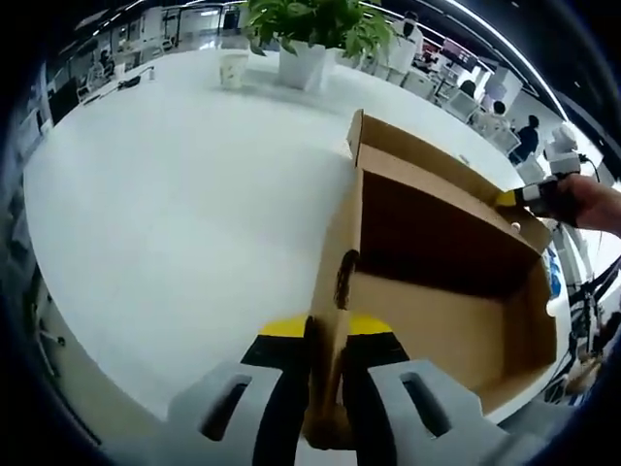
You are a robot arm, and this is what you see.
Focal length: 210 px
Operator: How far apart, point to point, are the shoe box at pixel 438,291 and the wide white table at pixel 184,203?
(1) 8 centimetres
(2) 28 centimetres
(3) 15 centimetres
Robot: 2
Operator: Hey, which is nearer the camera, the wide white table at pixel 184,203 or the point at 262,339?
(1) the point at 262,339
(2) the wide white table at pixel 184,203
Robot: 1
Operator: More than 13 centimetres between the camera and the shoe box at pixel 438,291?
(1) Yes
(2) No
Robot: 1
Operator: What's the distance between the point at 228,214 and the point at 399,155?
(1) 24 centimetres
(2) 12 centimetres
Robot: 1
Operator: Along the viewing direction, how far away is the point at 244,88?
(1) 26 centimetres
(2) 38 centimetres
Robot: 2
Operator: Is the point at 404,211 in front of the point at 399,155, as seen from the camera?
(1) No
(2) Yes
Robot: 2
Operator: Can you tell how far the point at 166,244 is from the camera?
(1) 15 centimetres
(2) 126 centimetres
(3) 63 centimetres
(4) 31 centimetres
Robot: 1
